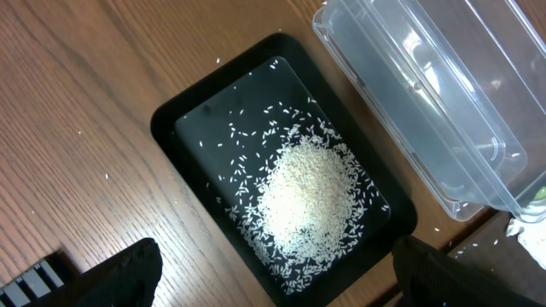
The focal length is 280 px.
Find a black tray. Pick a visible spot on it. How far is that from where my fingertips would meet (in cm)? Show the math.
Where the fingertips would meet: at (272, 252), depth ≈ 9.5 cm
Black tray: at (186, 124), depth ≈ 31.9 cm
Ahead = object depth − fingertip depth = 31.9 − 9.5 = 22.4 cm
Right of the fingertips ≈ -10.2 cm
Down from the fingertips ≈ -6.8 cm
Straight-line distance = √(ahead² + right² + down²) = √(22.4² + (-10.2)² + (-6.8)²) = 25.5 cm
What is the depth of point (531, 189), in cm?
35.1
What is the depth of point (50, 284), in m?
0.276
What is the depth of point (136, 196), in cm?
30.9
